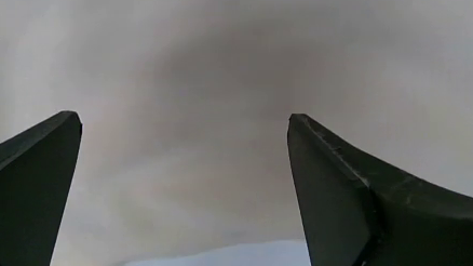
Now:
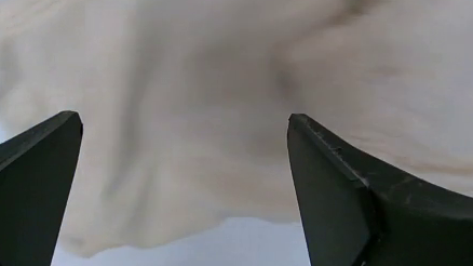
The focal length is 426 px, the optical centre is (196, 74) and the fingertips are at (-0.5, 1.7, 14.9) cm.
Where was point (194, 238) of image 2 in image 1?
[197, 258]
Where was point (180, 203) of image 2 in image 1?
[179, 222]
